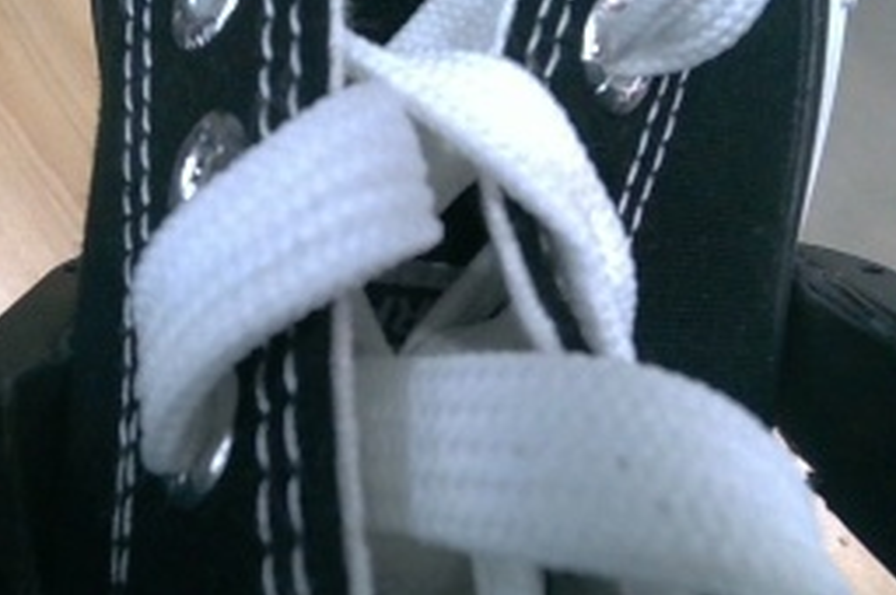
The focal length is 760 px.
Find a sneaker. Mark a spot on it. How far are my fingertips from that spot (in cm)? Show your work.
Where the fingertips would meet: pixel (454, 281), depth ≈ 11.2 cm
Sneaker: pixel (463, 26), depth ≈ 7.0 cm
Forward = object depth - fingertip depth = 7.0 - 11.2 = -4.2 cm
Right of the fingertips ≈ -0.2 cm
Down from the fingertips ≈ -2.6 cm
Distance = √(forward² + right² + down²) = √((-4.2)² + (-0.2)² + (-2.6)²) = 4.9 cm
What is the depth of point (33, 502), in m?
0.07
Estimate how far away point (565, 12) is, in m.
0.07
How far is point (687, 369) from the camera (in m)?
0.08
